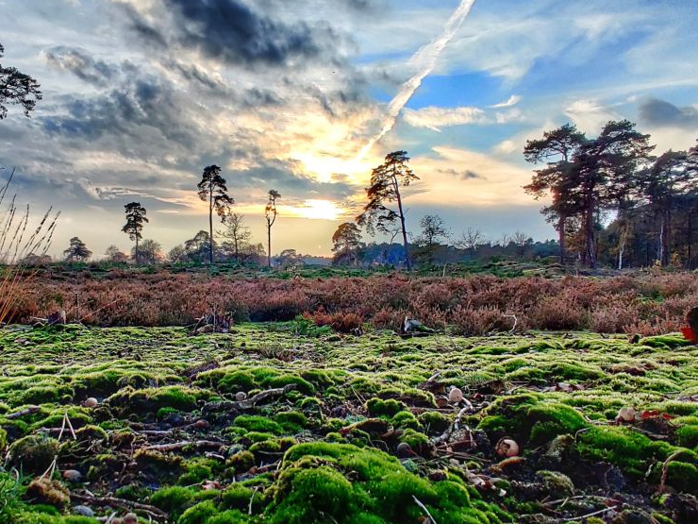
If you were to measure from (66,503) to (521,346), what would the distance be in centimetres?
552

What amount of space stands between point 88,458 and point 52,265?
24127 millimetres

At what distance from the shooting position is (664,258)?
51354mm

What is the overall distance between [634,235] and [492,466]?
63.0m

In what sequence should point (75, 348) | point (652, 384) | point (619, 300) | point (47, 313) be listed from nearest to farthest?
point (652, 384)
point (75, 348)
point (47, 313)
point (619, 300)

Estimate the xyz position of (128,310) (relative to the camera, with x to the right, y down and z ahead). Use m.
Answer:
(-4.72, 1.04, 8.65)

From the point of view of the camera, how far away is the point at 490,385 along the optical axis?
13.5 feet

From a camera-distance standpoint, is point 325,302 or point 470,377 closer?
point 470,377

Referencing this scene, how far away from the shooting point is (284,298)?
10794mm

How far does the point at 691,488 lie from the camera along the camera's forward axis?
2.63 m

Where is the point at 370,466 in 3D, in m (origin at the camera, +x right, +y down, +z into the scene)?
(0.07, 1.03, 2.30)

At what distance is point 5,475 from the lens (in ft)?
6.04

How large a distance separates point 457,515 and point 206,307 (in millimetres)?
7946

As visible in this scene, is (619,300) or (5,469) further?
(619,300)

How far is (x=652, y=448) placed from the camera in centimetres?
289

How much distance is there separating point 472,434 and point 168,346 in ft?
13.6

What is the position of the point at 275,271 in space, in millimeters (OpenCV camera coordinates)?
(-4843, 623, 27381)

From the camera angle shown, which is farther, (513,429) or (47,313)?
(47,313)

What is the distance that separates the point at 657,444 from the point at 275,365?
2.90 metres

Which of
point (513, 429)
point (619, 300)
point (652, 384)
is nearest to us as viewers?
point (513, 429)

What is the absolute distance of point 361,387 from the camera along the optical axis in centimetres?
388

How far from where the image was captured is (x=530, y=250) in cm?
6737

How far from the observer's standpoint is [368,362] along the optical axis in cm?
530
